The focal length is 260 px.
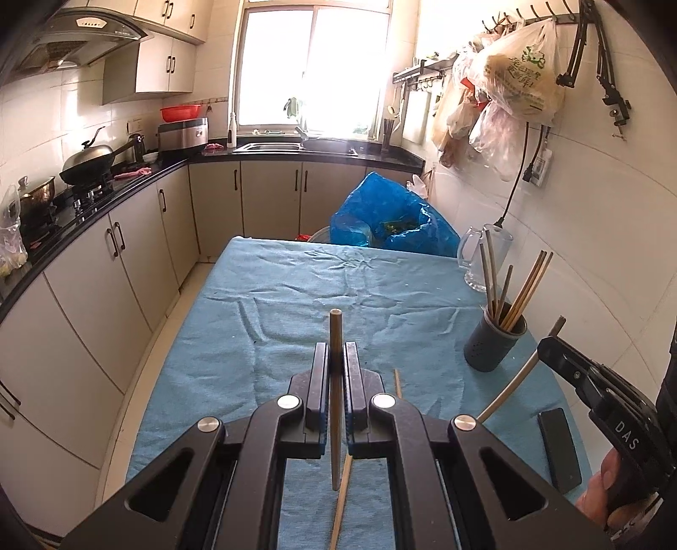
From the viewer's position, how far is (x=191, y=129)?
114.6 cm

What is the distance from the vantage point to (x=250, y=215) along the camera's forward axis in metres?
1.536

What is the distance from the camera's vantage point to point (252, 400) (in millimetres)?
304

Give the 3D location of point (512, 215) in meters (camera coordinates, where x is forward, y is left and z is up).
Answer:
(0.667, -0.557, 0.214)

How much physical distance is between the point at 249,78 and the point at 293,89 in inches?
15.19

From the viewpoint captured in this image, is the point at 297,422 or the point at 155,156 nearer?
the point at 297,422

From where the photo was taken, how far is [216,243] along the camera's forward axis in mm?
1652

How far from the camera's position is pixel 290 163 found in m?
1.358

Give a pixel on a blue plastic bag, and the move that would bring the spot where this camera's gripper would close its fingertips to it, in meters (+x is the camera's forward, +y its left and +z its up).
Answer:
(389, 220), offset (0.769, -0.193, 0.259)

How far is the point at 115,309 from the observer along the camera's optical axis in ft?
2.601

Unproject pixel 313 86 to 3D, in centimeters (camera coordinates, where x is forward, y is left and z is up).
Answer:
(156.0, 17.0, 149.3)

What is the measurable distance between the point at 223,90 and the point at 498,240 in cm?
205.3

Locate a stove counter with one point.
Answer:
(85, 186)

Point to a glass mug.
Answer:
(500,248)

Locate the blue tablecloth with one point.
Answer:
[296,305]

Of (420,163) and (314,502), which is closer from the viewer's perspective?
(314,502)

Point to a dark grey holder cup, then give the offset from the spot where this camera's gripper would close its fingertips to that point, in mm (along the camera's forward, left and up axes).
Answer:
(494,345), offset (211, -245, -61)

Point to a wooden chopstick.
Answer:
(335, 406)

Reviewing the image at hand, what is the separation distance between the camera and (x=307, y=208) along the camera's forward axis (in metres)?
1.530

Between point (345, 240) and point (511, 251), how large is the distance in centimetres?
54.2

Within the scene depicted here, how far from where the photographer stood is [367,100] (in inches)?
64.24

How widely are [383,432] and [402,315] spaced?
1.364 feet

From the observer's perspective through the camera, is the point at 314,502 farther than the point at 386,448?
Yes
